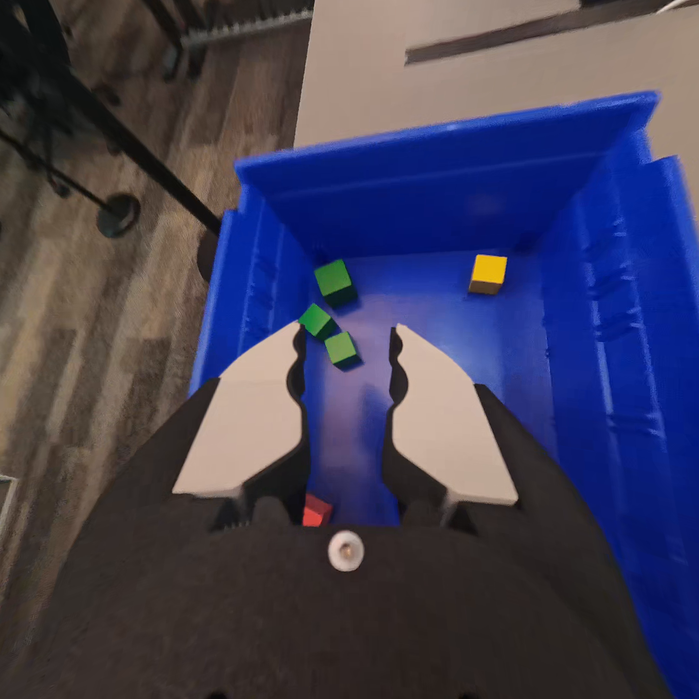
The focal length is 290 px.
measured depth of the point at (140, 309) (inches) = 50.6
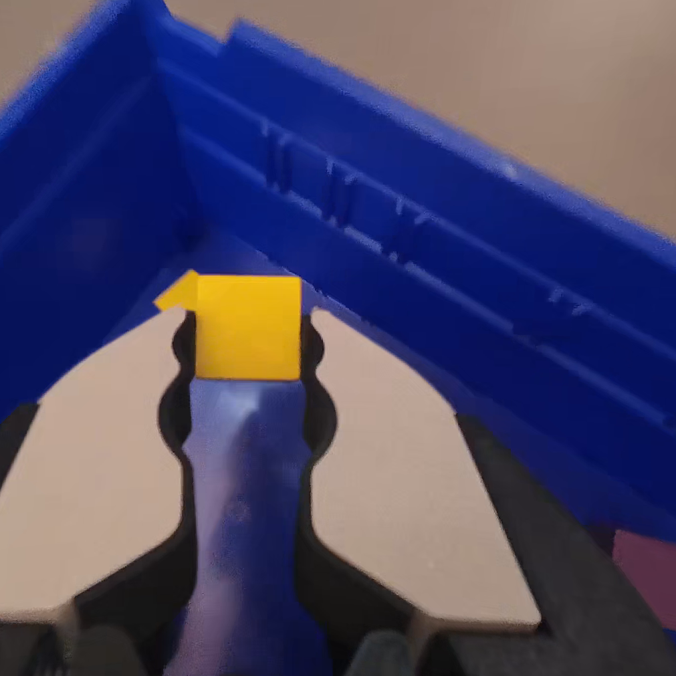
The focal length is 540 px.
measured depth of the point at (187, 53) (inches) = 6.0
